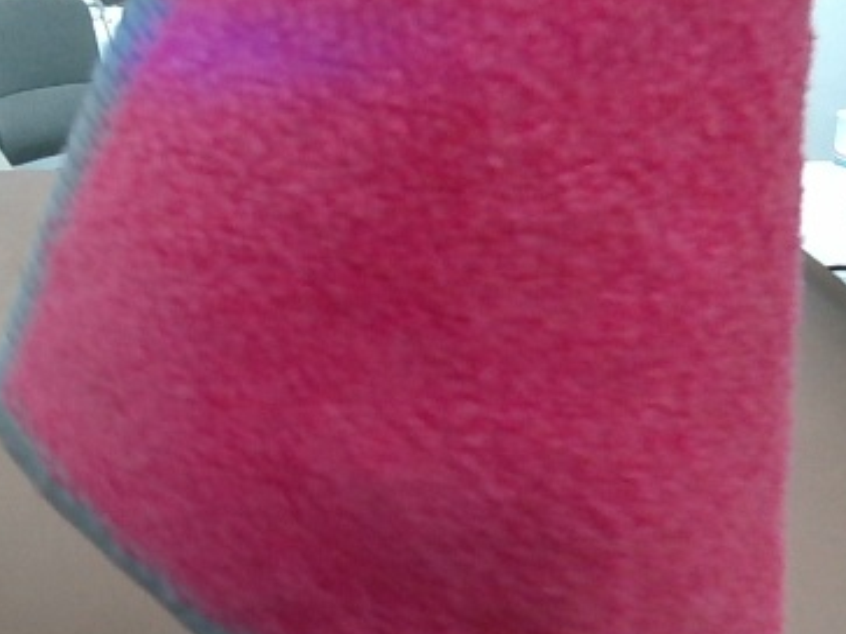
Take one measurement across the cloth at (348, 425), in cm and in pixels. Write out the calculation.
True size ≈ 9.7 cm
Opposite edges: (22, 467), (790, 370)
Apparent size = √((790 − 22)² + (467 − 370)²) = 774 px
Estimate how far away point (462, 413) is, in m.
0.104
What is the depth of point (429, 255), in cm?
10.0
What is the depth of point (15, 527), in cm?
55.6
